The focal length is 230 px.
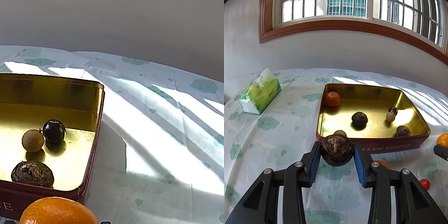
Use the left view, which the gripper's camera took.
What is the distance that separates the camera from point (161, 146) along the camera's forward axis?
282 mm

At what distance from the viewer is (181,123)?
1.096 feet

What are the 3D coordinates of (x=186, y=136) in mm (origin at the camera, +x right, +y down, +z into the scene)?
(104, 29, 309)

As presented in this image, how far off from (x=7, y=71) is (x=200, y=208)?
15.54 inches

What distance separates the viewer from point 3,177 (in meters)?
0.205

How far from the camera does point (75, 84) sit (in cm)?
29.5

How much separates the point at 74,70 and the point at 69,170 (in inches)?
9.90

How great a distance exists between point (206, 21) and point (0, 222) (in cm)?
62.9

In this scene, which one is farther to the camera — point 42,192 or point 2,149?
point 2,149

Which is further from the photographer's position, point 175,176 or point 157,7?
point 157,7

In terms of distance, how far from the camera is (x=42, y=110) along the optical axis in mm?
309

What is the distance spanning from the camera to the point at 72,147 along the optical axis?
0.837 ft

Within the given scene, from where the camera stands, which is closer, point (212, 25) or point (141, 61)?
point (141, 61)

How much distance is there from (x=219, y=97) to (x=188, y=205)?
0.304 metres

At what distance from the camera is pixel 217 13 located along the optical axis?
0.536 m

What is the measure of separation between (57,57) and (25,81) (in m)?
0.206

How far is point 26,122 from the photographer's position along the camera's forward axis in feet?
0.927

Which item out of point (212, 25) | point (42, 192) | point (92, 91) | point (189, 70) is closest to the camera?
point (42, 192)

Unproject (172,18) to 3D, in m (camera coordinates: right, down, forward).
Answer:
(0.168, -0.252, 0.572)

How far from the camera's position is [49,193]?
0.474ft

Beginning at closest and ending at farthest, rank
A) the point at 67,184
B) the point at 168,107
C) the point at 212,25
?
1. the point at 67,184
2. the point at 168,107
3. the point at 212,25

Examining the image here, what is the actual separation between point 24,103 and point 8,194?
7.39 inches

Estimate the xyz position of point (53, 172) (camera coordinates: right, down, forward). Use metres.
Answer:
(-0.058, 0.060, 0.221)
